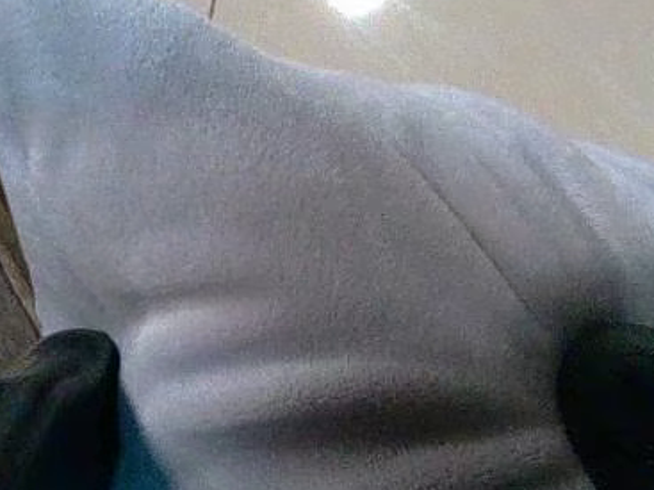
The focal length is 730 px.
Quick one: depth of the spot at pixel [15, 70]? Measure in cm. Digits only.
9.0
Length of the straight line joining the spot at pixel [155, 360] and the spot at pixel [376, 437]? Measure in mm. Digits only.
29
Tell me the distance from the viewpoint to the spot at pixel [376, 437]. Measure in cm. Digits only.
8.2
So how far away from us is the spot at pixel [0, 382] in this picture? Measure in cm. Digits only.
7.9
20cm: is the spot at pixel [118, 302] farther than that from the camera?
no
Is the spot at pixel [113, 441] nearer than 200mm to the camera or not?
yes
